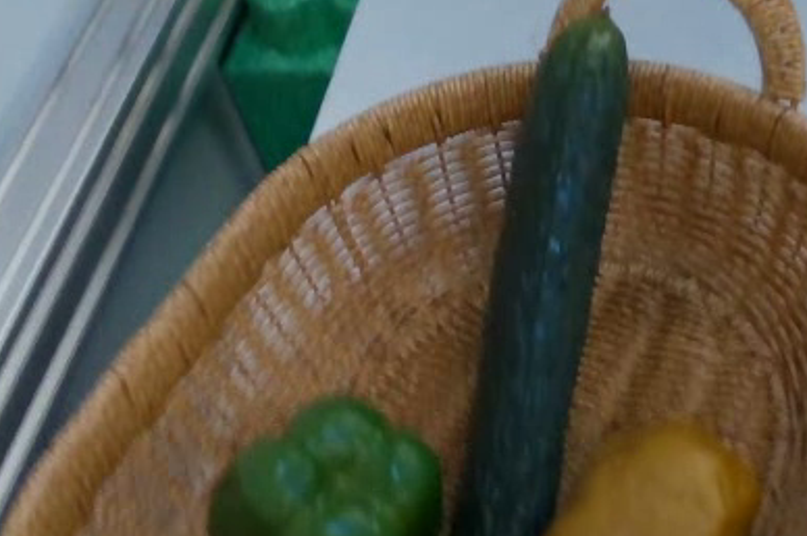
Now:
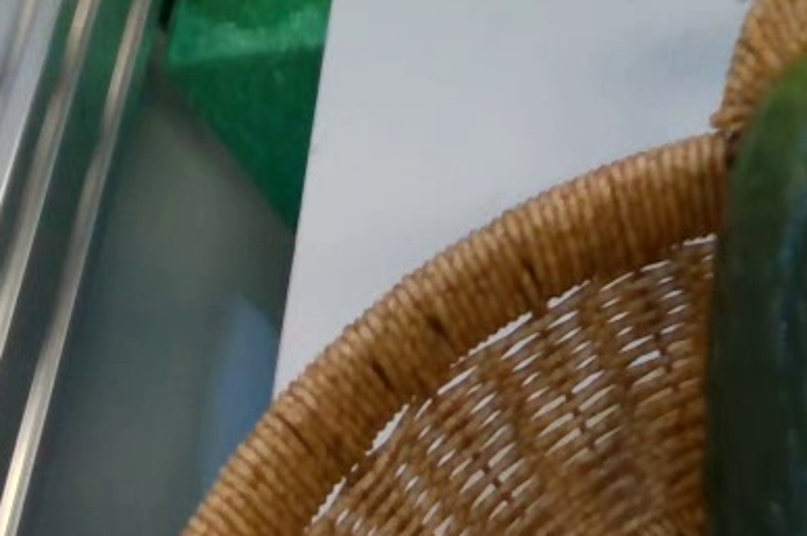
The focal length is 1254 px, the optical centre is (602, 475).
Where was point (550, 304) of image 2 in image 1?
[447, 140]
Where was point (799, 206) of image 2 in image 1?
[562, 78]
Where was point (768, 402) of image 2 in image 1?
[535, 160]
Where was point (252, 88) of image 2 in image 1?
[281, 99]
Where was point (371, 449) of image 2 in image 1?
[341, 192]
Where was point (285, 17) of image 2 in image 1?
[314, 51]
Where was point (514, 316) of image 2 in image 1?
[427, 142]
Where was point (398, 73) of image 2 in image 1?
[384, 69]
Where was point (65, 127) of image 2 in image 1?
[159, 85]
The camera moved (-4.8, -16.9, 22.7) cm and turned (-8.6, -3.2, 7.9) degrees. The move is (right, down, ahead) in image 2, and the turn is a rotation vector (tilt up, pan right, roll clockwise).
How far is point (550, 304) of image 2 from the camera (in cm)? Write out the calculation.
Same point in image 1: (447, 140)
Lens distortion: small
Corrected for the turn = (447, 140) rotated by (8.6, 3.2, -7.9) degrees = (452, -47)
Disparity in y = -47 − 304 = -351 px
Pixels from centre = -47 − 475 = -522 px
Depth = (focal length × move down − pixels from centre × move ahead) ÷ disparity = (1254 × (-16.9) − (-522) × 22.7) ÷ (-351) = (-21192.6 − (-11849.4)) ÷ (-351) = -9343.2 ÷ (-351) = 26.6 cm
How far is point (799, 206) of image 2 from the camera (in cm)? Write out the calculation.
Same point in image 1: (562, 78)
Lens distortion: small
Corrected for the turn = (562, 78) rotated by (8.6, 3.2, -7.9) degrees = (561, -135)
Disparity in y = -135 − 206 = -341 px
Pixels from centre = -135 − 475 = -610 px
Depth = (focal length × move down − pixels from centre × move ahead) ÷ disparity = (1254 × (-16.9) − (-610) × 22.7) ÷ (-341) = (-21192.6 − (-13847)) ÷ (-341) = -7345.6 ÷ (-341) = 21.5 cm
